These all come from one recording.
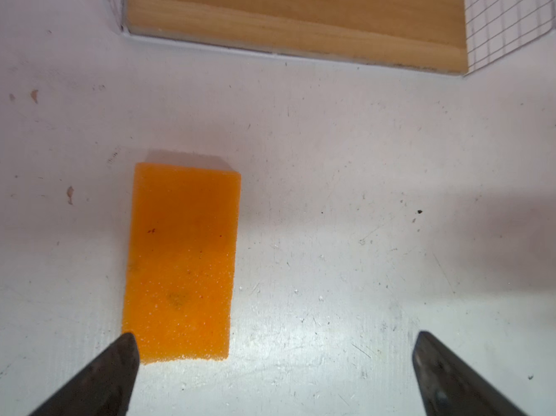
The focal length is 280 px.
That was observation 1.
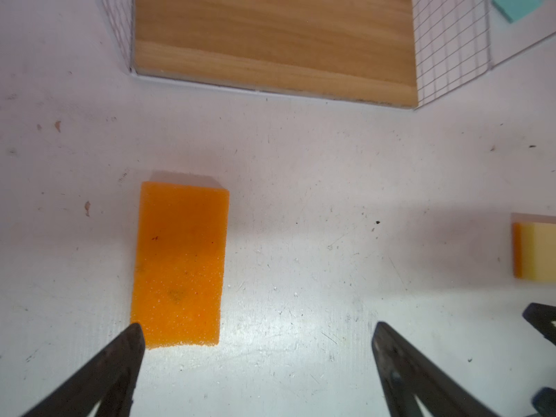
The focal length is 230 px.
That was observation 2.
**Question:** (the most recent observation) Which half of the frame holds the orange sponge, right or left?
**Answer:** Left.

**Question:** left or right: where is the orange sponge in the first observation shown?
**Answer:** Left.

